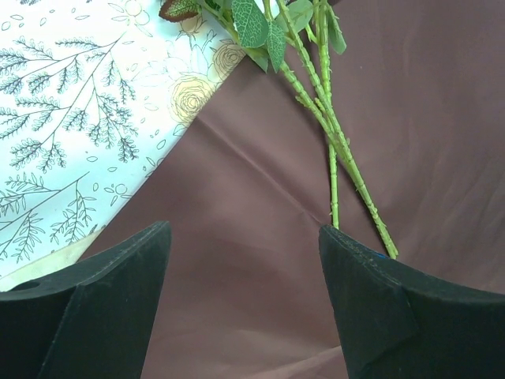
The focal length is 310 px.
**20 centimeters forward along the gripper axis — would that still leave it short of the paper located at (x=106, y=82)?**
No.

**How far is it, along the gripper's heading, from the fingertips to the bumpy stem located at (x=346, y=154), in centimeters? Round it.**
10 centimeters.

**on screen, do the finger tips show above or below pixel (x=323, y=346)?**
Above.

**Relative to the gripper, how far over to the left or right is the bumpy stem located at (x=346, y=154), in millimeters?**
82 millimeters to the right.

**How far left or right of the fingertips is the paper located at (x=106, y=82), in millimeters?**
96 millimeters to the left.

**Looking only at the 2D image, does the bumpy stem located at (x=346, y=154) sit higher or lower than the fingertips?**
Higher.

